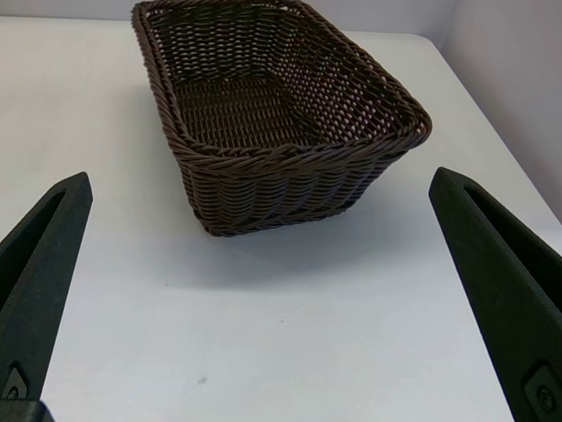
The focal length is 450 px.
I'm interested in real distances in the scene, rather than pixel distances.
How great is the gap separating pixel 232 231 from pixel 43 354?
0.251 m

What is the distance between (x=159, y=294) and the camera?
0.293m

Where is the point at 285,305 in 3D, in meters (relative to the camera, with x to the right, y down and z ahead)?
(0.002, 0.063, 0.300)

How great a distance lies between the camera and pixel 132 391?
242mm

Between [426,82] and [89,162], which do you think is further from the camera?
[426,82]

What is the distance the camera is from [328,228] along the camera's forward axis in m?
0.362

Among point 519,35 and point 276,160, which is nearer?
point 276,160

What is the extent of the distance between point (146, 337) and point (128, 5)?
54.1 cm

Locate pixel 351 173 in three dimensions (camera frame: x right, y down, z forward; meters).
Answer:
(0.047, -0.026, 0.319)

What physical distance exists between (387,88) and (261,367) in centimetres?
22.9

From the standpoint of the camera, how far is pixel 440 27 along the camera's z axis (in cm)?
69.2

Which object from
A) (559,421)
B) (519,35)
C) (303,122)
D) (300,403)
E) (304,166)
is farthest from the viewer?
(519,35)

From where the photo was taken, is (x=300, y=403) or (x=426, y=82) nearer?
(x=300, y=403)

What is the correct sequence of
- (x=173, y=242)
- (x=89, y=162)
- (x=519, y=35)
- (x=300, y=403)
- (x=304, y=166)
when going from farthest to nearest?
(x=519, y=35) > (x=89, y=162) > (x=173, y=242) > (x=304, y=166) > (x=300, y=403)

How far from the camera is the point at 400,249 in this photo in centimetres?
35.3

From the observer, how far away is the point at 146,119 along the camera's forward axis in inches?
17.79

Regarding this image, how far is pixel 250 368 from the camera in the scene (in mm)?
263

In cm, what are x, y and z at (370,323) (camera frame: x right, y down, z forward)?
(5.6, 7.2, 29.9)

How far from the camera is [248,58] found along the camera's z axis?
500 mm

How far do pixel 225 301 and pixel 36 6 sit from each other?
0.581 metres

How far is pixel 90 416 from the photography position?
0.748ft

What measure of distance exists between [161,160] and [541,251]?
1.148 ft

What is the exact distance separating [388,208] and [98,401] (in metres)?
0.265
